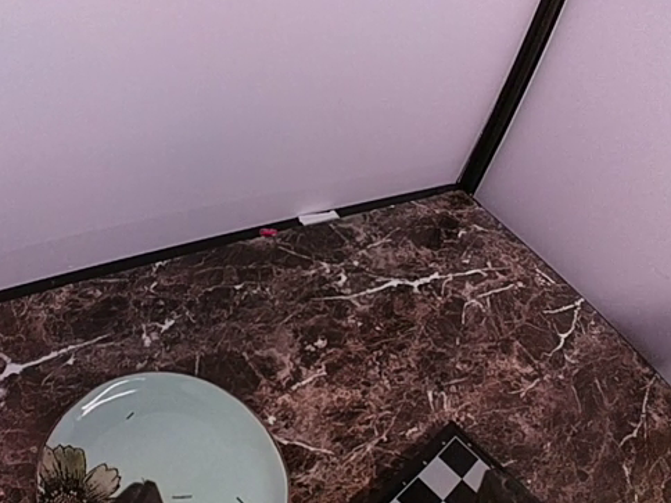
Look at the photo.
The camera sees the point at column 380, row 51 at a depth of 56.1 centimetres.
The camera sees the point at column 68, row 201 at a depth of 42.9 centimetres.
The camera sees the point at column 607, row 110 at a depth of 66.7 centimetres.
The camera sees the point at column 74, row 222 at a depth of 44.9 centimetres.
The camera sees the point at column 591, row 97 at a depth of 68.4 centimetres.
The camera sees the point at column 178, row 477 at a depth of 33.2 centimetres.
